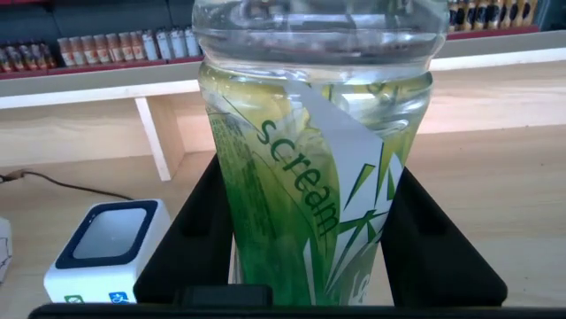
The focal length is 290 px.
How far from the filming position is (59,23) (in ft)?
5.733

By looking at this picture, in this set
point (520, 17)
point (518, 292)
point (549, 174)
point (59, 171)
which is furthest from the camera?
point (520, 17)

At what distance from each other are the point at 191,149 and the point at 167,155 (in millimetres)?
91

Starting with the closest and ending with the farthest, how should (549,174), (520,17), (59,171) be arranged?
1. (549,174)
2. (59,171)
3. (520,17)

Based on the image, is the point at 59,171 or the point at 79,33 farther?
the point at 79,33

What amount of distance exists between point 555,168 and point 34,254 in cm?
69.9

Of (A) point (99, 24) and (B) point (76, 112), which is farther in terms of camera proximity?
(A) point (99, 24)

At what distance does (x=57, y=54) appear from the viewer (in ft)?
5.826

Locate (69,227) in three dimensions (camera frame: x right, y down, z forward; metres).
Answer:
(-0.295, 0.092, 0.397)

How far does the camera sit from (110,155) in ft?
1.868

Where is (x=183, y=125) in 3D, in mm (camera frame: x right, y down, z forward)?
(-191, -69, 557)

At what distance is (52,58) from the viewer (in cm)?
172.2

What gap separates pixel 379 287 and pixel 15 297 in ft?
1.239

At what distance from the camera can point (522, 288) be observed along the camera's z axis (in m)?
0.265

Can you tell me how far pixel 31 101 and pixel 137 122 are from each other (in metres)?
0.150

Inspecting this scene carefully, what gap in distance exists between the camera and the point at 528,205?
1.145 ft

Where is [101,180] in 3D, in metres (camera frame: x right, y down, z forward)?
(-0.326, 0.035, 0.516)

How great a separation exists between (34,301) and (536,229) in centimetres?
54.4

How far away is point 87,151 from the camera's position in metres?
0.565

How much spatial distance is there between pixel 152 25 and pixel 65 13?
1.666ft

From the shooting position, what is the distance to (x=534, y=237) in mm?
310

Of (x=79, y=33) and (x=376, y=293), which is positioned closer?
(x=376, y=293)

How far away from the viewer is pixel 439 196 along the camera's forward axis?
37.4cm
